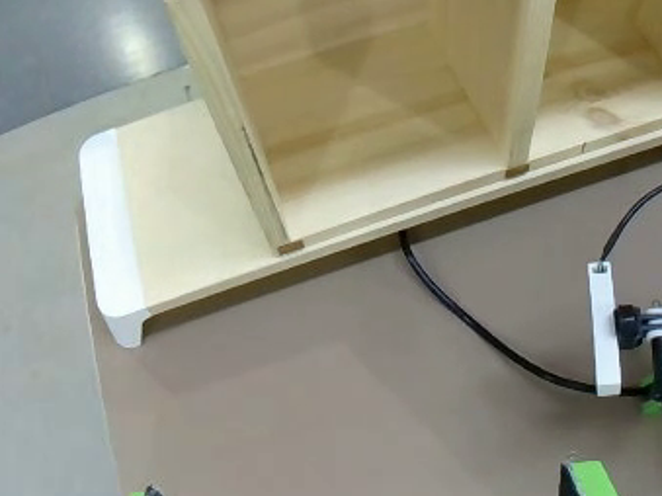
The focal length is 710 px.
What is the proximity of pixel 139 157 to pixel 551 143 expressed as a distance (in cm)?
36.2

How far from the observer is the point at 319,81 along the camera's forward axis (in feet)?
2.016

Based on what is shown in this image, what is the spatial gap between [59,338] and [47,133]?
0.614m

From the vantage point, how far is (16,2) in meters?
2.175

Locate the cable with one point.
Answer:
(489, 334)

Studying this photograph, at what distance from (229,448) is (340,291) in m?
0.159

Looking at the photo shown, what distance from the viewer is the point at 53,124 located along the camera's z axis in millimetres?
1821

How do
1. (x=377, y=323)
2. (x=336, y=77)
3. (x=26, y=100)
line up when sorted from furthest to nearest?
(x=26, y=100), (x=336, y=77), (x=377, y=323)

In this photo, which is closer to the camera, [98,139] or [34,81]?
[98,139]

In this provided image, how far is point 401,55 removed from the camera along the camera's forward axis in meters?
0.618

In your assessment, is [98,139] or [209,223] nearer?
[209,223]

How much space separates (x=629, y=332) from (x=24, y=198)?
1665mm

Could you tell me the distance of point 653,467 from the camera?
0.486m

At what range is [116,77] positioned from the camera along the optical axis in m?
1.907

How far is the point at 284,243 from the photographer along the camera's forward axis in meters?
0.542

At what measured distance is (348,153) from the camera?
1.883 ft

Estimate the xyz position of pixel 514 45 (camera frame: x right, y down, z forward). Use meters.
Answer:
(0.121, -0.137, 0.451)

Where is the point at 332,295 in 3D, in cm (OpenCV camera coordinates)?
(0.1, 4.0, 59.2)
